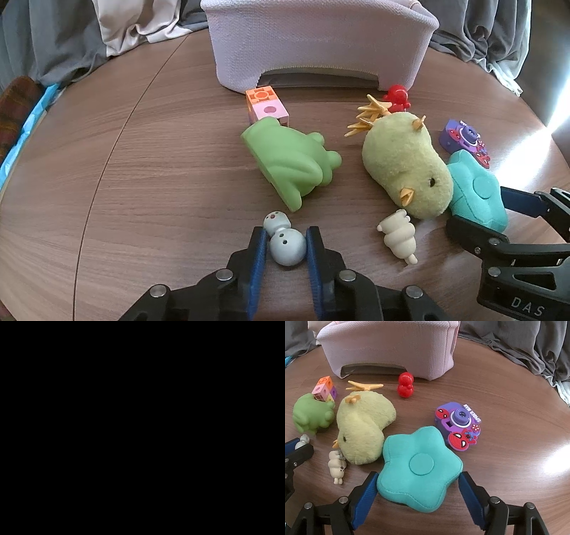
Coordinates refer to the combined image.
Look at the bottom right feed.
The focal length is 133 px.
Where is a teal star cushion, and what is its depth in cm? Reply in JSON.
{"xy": [420, 465], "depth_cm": 10.9}
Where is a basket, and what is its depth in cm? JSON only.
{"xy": [390, 339], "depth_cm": 13.8}
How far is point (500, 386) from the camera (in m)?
0.221
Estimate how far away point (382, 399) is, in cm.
13.2
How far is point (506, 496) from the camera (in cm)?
11.7
